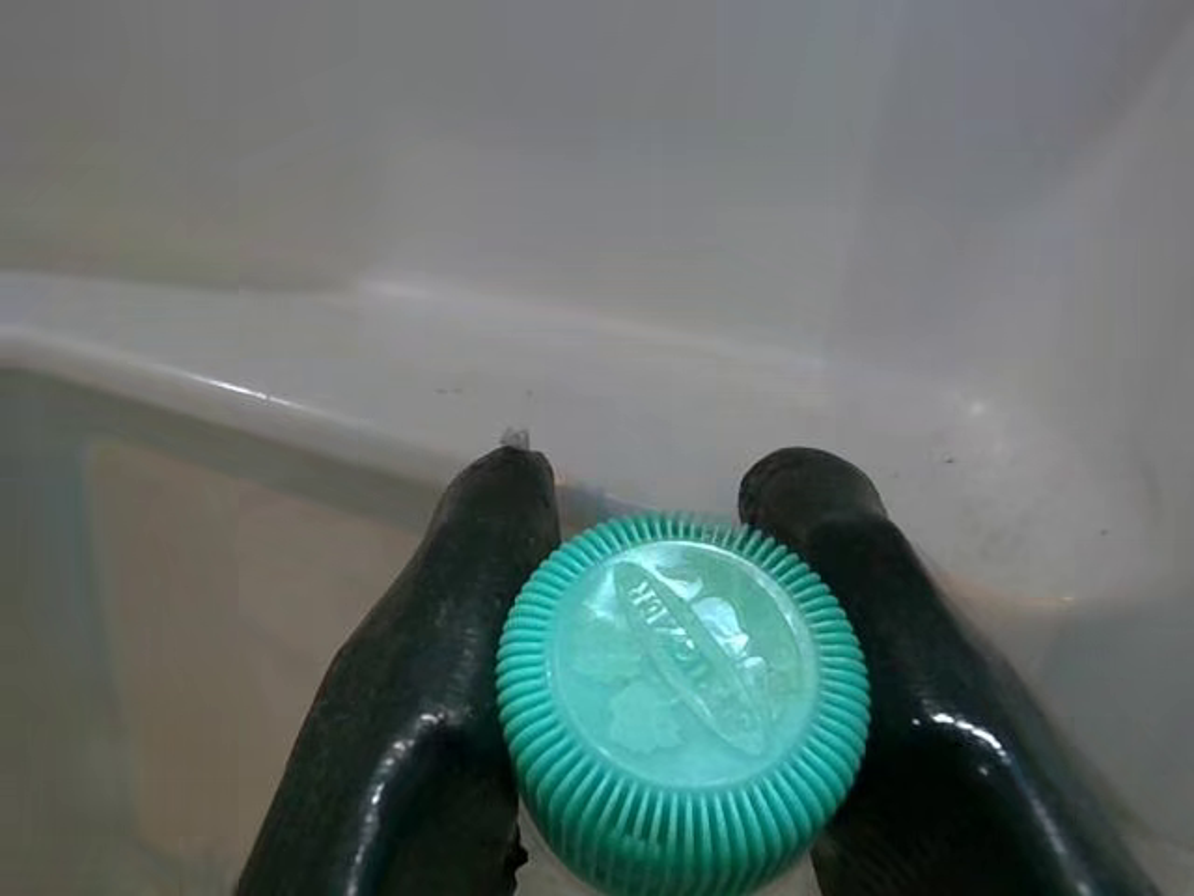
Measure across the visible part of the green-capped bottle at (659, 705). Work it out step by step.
Physical span ≈ 3.0 cm
Endpoints: (500, 705), (868, 705)
Span in the image = 868 − 500 = 368 px
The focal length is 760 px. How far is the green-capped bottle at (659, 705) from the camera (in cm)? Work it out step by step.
Distance from the camera = focal length × physical span / span in the image = 760 × 3.0 / 368 = 6.2 cm
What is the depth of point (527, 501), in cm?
8.0
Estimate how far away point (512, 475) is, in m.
0.08
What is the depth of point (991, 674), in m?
0.06
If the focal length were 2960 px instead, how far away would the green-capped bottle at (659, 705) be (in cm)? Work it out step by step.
Distance from the camera = focal length × physical span / span in the image = 2960 × 3.0 / 368 = 24.1 cm
